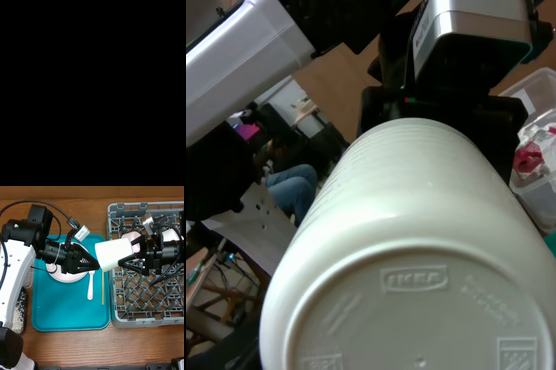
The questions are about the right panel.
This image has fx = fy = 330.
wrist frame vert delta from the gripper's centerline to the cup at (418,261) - Up by 1.1 inches
